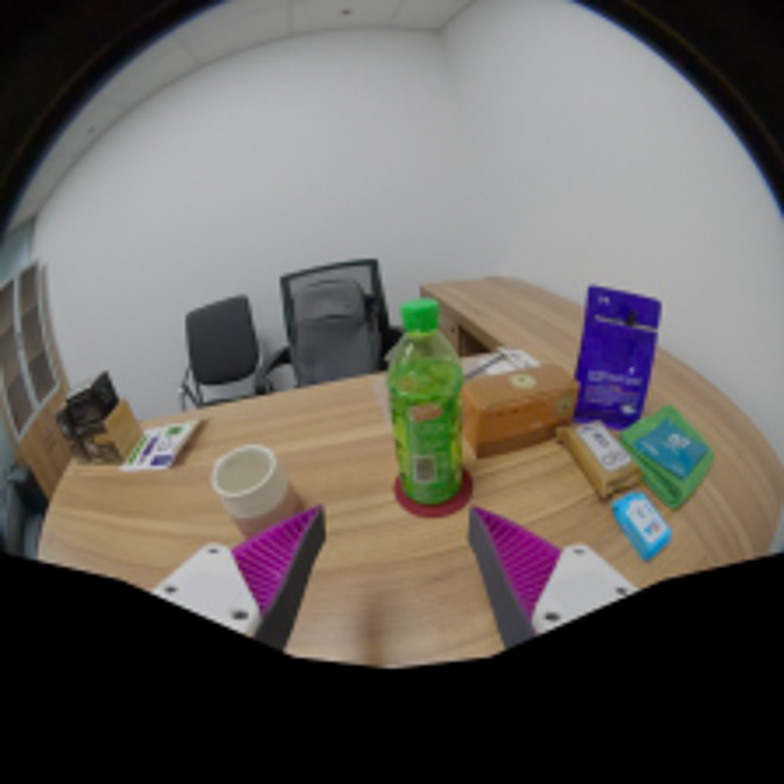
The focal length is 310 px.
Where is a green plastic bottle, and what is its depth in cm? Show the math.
Position in the image: (425, 372)
Endpoints: (390, 400), (460, 400)
Apparent size = 460 - 390 = 70 px
True size ≈ 5.7 cm
Depth = focal length * true size / apparent size = 310 * 5.7 / 70 = 25.2 cm
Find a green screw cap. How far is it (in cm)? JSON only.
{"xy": [418, 313], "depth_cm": 22.2}
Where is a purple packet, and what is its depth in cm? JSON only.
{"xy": [621, 327], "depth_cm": 31.0}
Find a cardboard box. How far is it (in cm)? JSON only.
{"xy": [516, 411], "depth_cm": 32.3}
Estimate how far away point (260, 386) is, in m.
0.96
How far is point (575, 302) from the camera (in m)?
0.88
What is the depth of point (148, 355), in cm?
142.3
